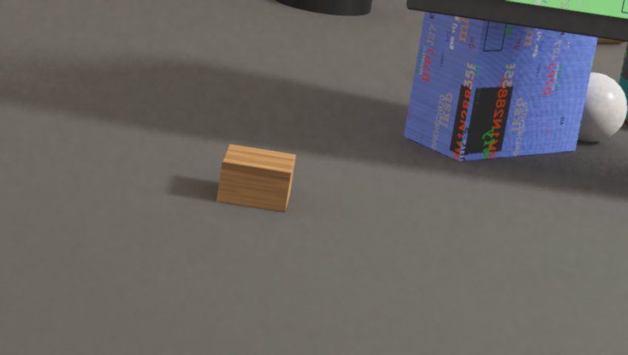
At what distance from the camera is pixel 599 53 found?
126.9 cm

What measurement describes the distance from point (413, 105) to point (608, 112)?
4.69 inches

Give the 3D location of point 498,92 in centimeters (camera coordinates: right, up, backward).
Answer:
(9.8, 4.6, -93.4)

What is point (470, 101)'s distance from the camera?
92.2 cm

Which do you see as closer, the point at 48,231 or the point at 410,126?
the point at 48,231

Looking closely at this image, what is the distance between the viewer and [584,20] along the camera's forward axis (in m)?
0.87

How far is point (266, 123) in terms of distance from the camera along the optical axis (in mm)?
950

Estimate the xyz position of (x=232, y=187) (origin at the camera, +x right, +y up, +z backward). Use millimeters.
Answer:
(-37, -5, -803)

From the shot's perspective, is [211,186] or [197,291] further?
[211,186]

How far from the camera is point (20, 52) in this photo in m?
1.02

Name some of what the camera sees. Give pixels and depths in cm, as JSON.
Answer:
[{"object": "block", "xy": [255, 178], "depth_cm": 80.1}]

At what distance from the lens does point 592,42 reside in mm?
968

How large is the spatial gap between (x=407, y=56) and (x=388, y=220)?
0.36 m

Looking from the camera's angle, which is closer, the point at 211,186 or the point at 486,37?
the point at 211,186

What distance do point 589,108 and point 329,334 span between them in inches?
14.56

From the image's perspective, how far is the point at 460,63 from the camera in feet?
3.03

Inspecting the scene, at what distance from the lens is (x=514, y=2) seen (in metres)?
0.86

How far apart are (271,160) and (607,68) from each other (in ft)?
1.55
